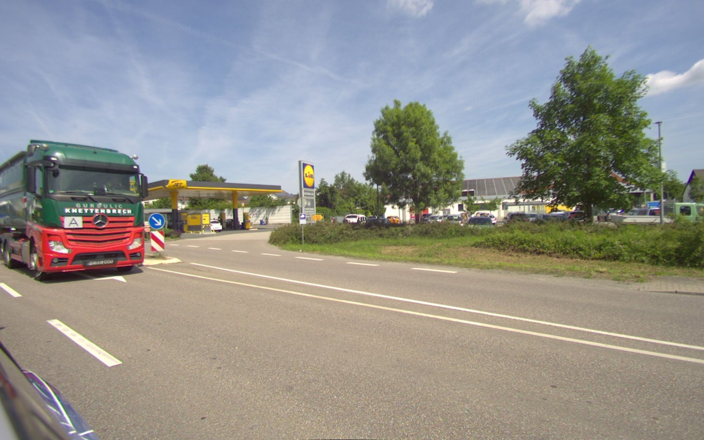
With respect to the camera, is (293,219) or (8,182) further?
(293,219)

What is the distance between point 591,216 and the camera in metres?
19.2

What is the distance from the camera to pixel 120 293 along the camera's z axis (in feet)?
26.4

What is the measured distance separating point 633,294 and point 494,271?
12.0 feet

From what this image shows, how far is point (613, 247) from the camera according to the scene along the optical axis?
41.2ft

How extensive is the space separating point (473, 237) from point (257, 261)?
9.36 metres

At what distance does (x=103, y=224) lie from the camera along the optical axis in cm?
1091

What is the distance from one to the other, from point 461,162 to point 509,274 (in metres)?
11.7

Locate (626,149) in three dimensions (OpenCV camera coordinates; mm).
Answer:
(12650, -3027, 16549)

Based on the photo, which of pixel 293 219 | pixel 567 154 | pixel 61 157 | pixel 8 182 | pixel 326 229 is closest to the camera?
pixel 61 157

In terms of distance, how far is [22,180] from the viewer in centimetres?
1095

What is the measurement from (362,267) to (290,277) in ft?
10.0

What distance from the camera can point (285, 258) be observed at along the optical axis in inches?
628

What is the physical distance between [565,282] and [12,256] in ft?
54.1

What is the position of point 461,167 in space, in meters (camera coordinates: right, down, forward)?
(6.34, -2.76, 20.26)

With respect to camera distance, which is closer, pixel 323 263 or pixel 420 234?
pixel 323 263

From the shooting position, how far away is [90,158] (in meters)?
11.1

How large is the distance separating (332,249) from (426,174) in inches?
248

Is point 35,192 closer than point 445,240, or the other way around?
point 35,192

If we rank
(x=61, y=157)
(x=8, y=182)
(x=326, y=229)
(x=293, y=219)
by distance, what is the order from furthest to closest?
(x=293, y=219) → (x=326, y=229) → (x=8, y=182) → (x=61, y=157)

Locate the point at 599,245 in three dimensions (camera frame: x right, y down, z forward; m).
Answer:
(8.94, 0.93, 12.91)

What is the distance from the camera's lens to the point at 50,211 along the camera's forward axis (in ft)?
32.9

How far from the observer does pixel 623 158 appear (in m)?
16.6
